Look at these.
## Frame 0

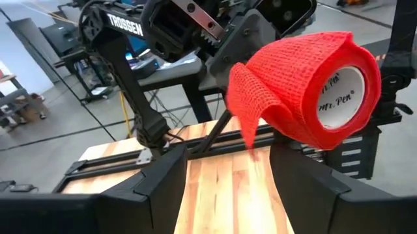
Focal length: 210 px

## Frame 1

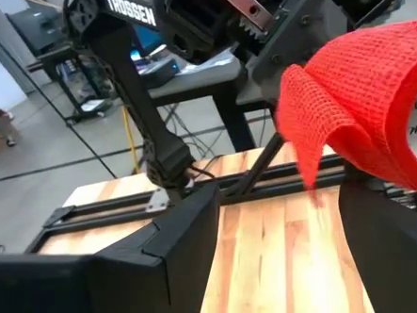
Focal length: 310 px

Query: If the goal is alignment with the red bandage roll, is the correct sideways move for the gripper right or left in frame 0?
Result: right
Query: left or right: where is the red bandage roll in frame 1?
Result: right
